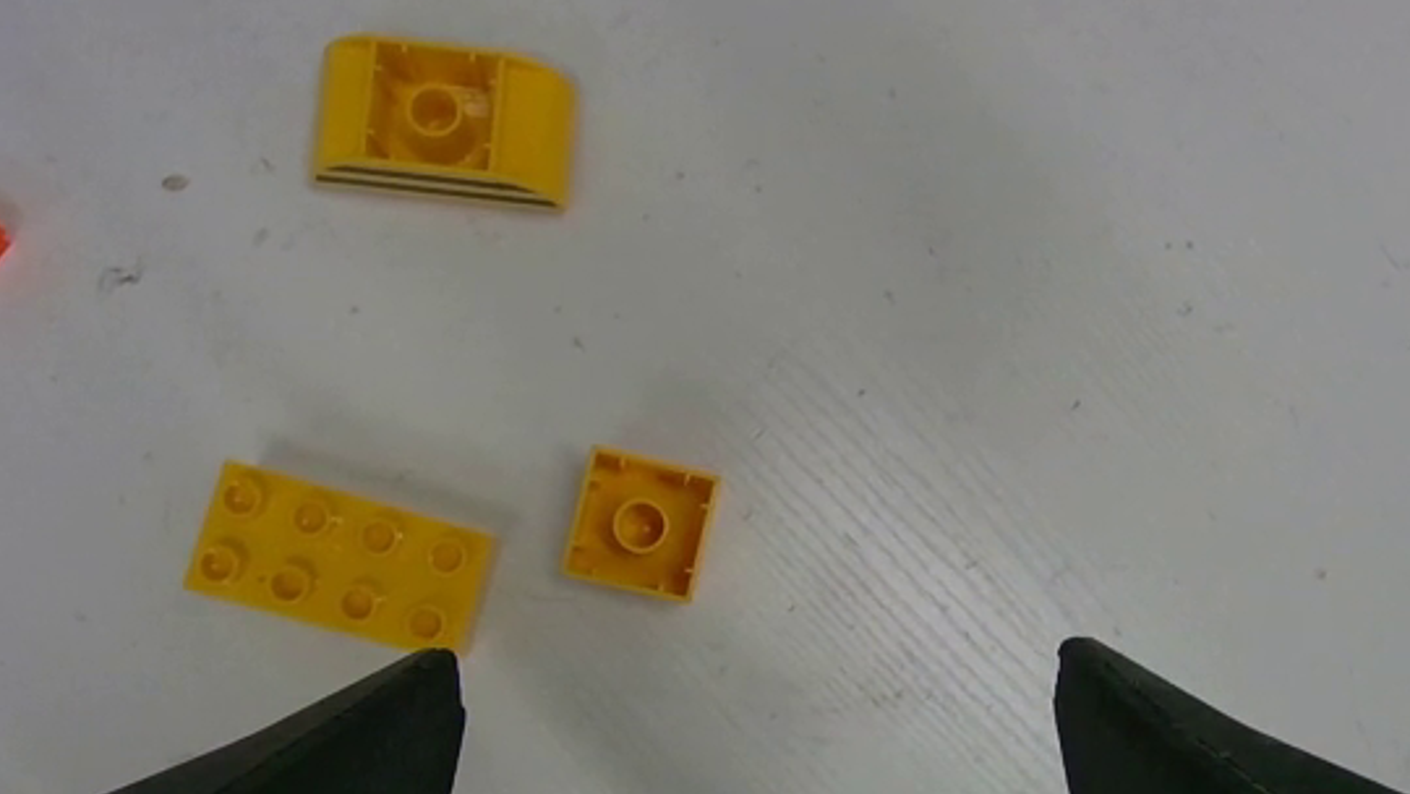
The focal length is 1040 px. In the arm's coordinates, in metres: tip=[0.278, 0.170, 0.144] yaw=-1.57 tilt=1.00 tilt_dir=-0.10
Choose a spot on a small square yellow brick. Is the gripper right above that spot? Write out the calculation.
Small square yellow brick: pixel (641, 528)
Going straight down, the gripper lands at: (704, 663)
Offset right in the picture: about -0.016 m
Offset up in the picture: about 0.033 m
Picture right, in the arm's axes = (cos(yaw), sin(yaw)) = (cos(-1.57), sin(-1.57)) = (0.001, -1.000)
Picture up, in the arm's axes = (-sin(yaw), cos(yaw)) = (1.000, 0.001)
Move = offset right * picture right + offset up * picture up = -0.016 * (0.001, -1.000) + 0.033 * (1.000, 0.001) = (0.033, 0.016) m
New position = tip + move = (0.278, 0.170) + (0.033, 0.016) = (0.311, 0.186) m
Length of the move = sqrt(0.033^2 + 0.016^2) = 0.037 m
Lined up (within 0.02 m)? 0.037 >= 0.02, so no
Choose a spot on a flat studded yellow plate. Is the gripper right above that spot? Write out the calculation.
Flat studded yellow plate: pixel (340, 562)
Going straight down, the gripper lands at: (704, 663)
Offset right in the picture: about -0.086 m
Offset up in the picture: about 0.024 m
Picture right, in the arm's axes = (cos(yaw), sin(yaw)) = (cos(-1.57), sin(-1.57)) = (0.001, -1.000)
Picture up, in the arm's axes = (-sin(yaw), cos(yaw)) = (1.000, 0.001)
Move = offset right * picture right + offset up * picture up = -0.086 * (0.001, -1.000) + 0.024 * (1.000, 0.001) = (0.024, 0.086) m
New position = tip + move = (0.278, 0.170) + (0.024, 0.086) = (0.302, 0.256) m
Length of the move = sqrt(0.024^2 + 0.086^2) = 0.089 m
Lined up (within 0.02 m)? 0.089 >= 0.02, so no
